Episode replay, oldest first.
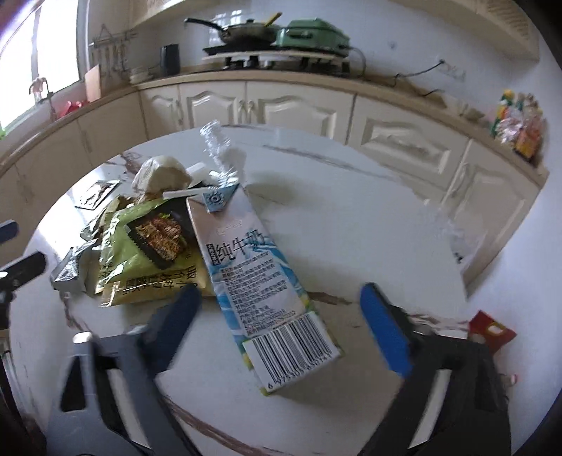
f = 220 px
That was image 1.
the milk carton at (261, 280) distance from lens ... 0.099 meters.
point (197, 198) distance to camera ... 0.130 meters.
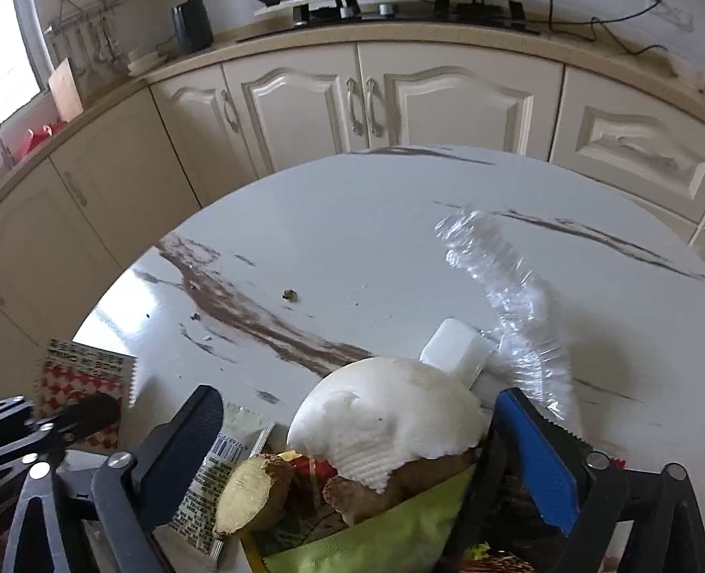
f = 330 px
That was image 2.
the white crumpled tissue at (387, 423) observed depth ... 0.089 meters.
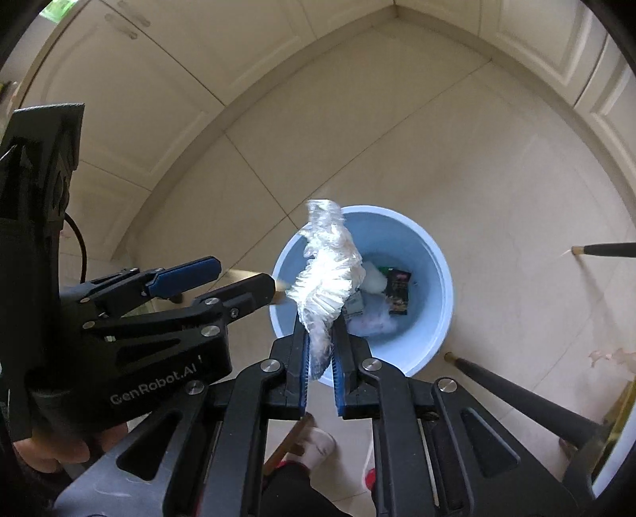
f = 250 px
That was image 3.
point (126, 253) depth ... 0.817 meters.
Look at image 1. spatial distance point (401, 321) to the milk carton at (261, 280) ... 0.065 meters.
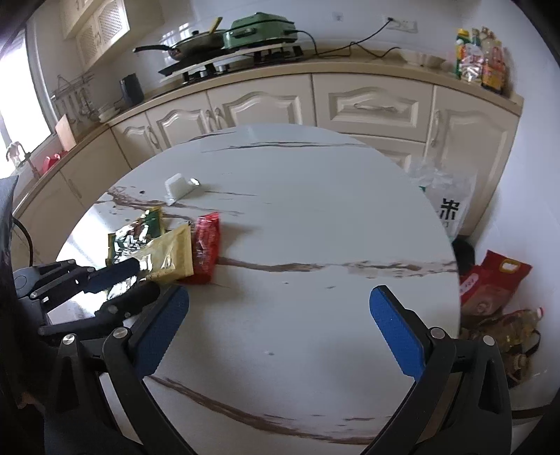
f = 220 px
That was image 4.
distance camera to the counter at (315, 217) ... 0.199 meters.
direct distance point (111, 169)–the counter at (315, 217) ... 1.361 meters.
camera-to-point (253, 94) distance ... 0.652 meters.
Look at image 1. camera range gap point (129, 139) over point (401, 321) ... 0.933 meters.
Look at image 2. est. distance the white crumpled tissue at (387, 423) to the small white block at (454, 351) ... 0.058 meters.
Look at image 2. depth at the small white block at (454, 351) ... 0.135 meters.
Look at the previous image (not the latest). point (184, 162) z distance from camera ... 0.745 meters.
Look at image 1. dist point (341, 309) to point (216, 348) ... 0.088 meters.
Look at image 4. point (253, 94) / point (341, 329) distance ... 0.752 meters.
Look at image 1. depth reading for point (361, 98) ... 0.550 meters.
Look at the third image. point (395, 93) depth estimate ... 0.556 meters.
